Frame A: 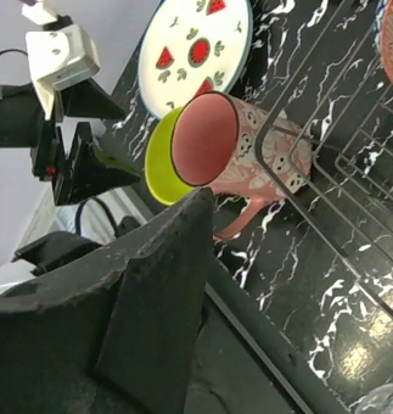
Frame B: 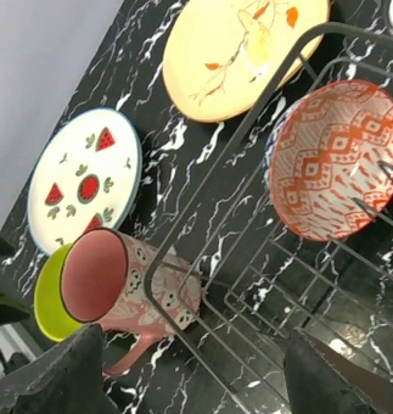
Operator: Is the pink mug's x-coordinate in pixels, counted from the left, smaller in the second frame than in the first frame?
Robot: yes
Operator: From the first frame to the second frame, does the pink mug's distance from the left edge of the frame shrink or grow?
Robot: shrink
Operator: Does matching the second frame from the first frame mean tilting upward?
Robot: yes
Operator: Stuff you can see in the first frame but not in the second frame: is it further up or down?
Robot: down
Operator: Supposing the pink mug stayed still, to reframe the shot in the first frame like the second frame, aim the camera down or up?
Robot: up
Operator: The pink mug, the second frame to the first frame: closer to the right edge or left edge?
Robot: right edge
